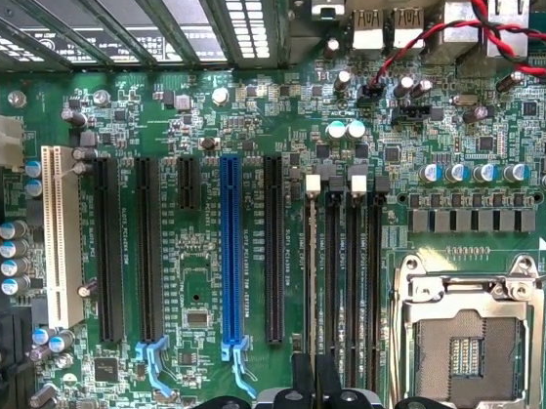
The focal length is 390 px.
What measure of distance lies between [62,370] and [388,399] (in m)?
0.168

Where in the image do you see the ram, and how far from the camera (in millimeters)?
(312, 276), 189 millimeters

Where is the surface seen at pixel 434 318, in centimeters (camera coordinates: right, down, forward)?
(7.9, 5.6, 18.4)

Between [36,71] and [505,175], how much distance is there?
236 millimetres

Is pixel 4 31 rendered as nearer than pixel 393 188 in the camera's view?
Yes

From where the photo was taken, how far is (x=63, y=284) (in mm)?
182

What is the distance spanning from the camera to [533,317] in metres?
0.184

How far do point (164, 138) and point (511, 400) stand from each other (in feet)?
0.718

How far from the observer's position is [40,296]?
196 mm

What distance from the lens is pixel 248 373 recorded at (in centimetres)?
19.3

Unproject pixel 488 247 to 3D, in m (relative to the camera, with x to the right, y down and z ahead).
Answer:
(0.108, 0.021, 0.187)

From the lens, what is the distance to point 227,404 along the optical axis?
0.331 feet

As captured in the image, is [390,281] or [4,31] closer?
[4,31]

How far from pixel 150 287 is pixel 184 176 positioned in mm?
58

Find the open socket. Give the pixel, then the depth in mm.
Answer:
(466, 357), 186 mm

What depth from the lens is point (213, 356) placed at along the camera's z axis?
7.64 inches

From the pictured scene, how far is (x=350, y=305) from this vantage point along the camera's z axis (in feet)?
0.619

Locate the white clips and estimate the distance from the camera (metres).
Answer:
[358, 184], 0.170 metres

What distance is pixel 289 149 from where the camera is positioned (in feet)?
0.626
